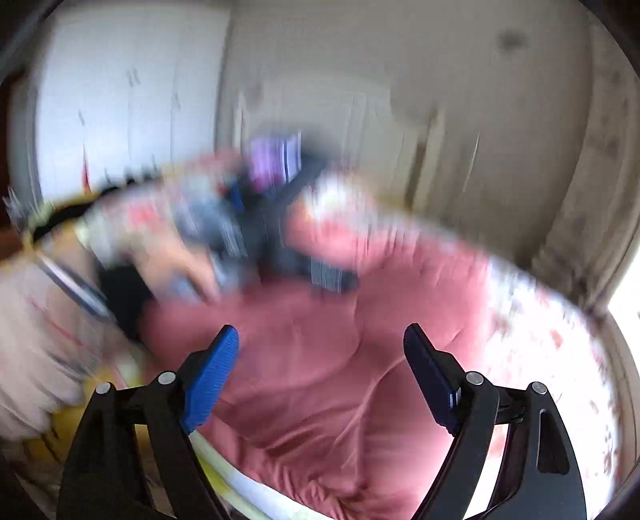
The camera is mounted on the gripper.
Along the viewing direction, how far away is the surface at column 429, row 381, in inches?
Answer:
3.3 inches.
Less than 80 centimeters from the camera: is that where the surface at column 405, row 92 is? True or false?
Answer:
False.
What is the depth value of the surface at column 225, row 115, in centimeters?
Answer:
176.3 centimeters.
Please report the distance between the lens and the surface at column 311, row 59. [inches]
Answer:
47.0 inches.
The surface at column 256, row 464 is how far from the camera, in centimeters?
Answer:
13.0 centimeters.
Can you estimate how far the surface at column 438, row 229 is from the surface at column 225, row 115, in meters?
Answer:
1.932 meters.
